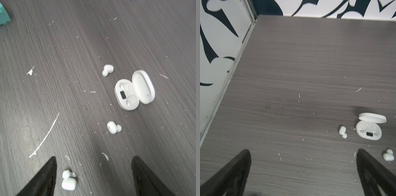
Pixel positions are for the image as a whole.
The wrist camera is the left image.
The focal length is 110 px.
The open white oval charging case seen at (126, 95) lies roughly 0.144 meters from the fingertips.
